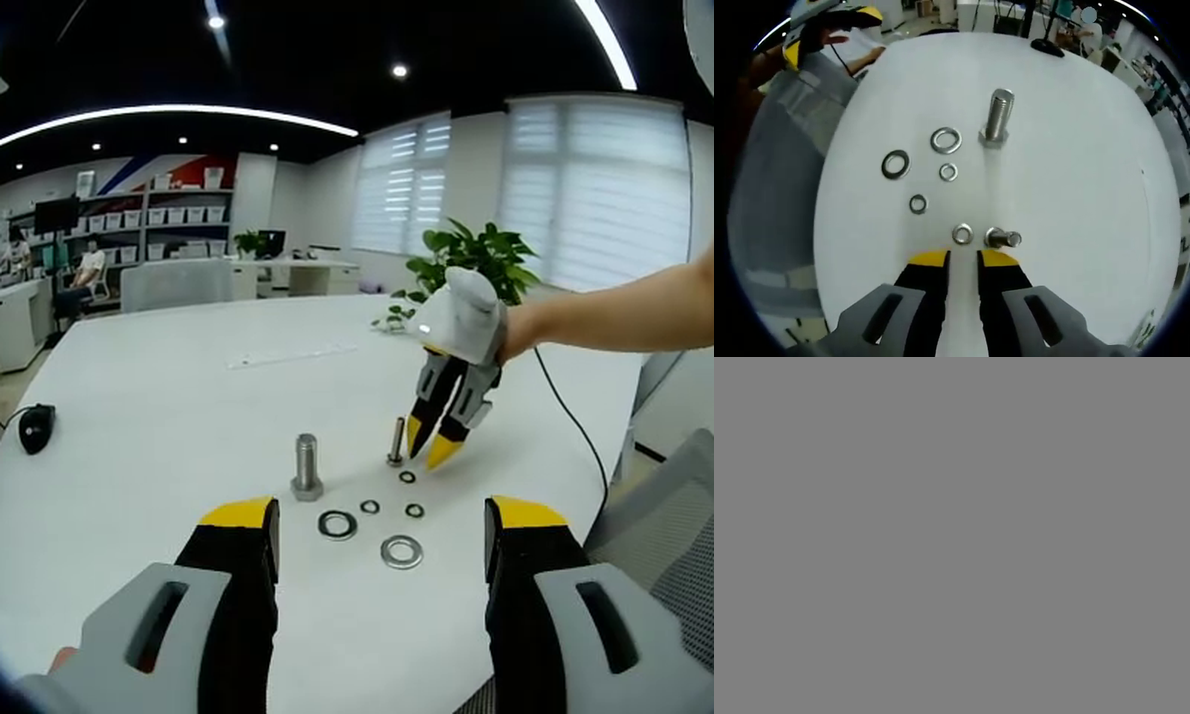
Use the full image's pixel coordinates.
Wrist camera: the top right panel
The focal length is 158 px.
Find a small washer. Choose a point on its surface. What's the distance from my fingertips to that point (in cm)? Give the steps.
Where the fingertips would meet: at (962, 253), depth: about 12.5 cm
Small washer: at (963, 234), depth: about 13.7 cm
Ahead = object depth - fingertip depth = 13.7 - 12.5 = 1.2 cm
Right of the fingertips: about 0.1 cm
Down from the fingertips: about -1.3 cm
Total distance = sqrt(ahead^2 + right^2 + down^2) = sqrt(1.2^2 + 0.1^2 + (-1.3)^2) = 1.8 cm
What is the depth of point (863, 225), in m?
0.143
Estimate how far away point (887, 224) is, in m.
0.143
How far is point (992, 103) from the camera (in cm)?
12.2
